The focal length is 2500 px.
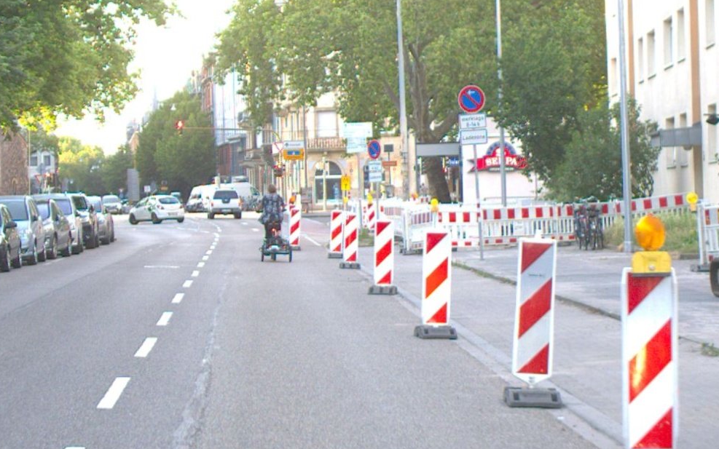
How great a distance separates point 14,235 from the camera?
52.2 metres

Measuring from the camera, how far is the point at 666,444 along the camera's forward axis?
46.5 feet

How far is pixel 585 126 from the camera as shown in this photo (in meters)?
77.8

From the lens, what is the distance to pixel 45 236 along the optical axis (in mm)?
56486

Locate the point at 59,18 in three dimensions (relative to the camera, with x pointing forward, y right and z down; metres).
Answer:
(78.55, -9.46, -6.47)

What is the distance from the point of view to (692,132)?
62254 mm

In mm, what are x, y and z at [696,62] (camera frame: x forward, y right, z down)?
(68540, 9193, -4399)

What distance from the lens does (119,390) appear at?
1981 cm

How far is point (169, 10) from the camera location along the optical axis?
7853 centimetres

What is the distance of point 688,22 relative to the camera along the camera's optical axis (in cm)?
7122

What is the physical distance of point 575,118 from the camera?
251ft
